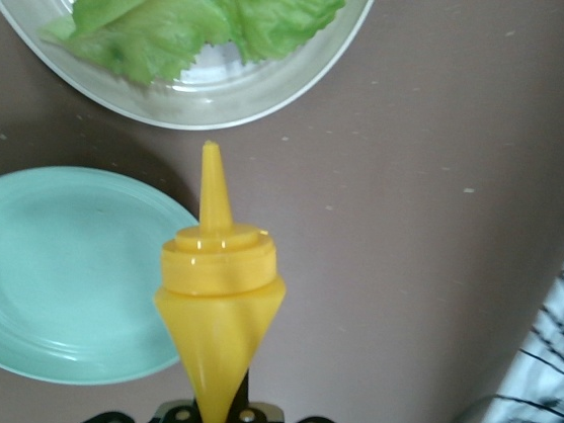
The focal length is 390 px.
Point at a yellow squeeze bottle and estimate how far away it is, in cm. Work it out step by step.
Location: (219, 298)
Edge pixels: (154, 296), (265, 331)
Span in pixels = √((265 − 154)² + (331 − 296)²) = 116 px
Actual span ≈ 3.7 cm
Distance from the camera = focal length × actual span ÷ span in pixels = 390 × 3.7 ÷ 116 = 12.4 cm
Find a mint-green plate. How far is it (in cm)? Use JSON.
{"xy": [44, 257], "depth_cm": 28.2}
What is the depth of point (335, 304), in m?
0.381
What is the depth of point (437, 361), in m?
0.478
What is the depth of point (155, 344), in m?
0.339
